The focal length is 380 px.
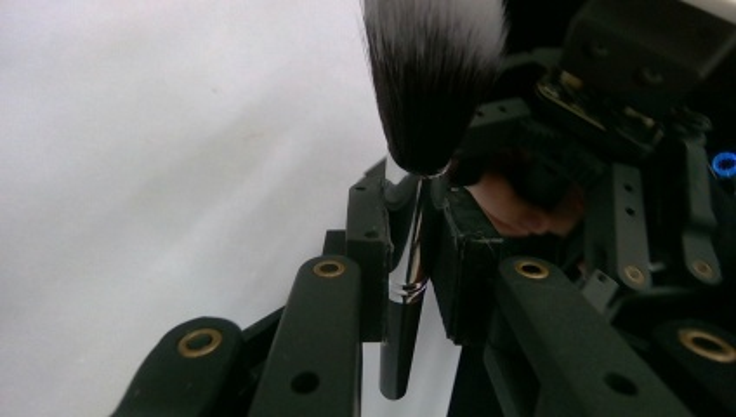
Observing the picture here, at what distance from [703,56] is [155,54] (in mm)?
241

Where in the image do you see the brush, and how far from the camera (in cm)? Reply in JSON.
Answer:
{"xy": [415, 252], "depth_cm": 9.3}

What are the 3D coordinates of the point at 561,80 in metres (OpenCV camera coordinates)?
(0.080, -0.053, 0.154)

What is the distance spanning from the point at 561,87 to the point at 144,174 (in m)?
0.19

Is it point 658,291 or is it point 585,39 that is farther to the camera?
point 585,39

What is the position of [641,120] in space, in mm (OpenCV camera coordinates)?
(103, -33, 141)

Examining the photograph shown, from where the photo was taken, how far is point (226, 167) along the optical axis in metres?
0.21

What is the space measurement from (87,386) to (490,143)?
0.18 meters

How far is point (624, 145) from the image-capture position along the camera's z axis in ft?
0.45

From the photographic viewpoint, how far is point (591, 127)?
143 millimetres

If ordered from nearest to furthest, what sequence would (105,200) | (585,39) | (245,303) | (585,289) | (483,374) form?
(585,289) → (585,39) → (105,200) → (245,303) → (483,374)

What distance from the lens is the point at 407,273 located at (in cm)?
9.6

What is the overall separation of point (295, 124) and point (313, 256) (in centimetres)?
9.2

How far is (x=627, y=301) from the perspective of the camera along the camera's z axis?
0.372 ft

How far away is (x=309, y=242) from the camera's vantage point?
0.730 ft

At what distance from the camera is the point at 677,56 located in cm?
12.0

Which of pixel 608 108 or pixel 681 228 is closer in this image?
pixel 681 228

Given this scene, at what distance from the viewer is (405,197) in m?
0.09
